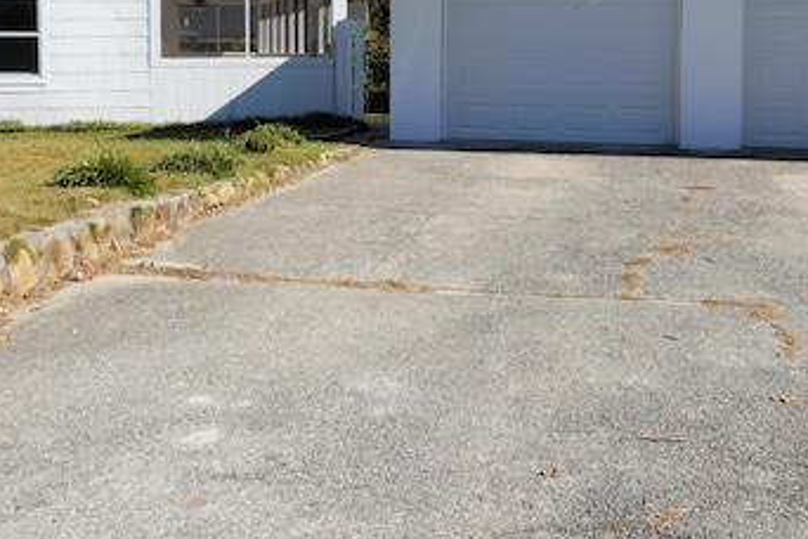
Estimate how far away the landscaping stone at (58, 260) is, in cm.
609.0
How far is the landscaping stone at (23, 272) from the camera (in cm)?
572.3
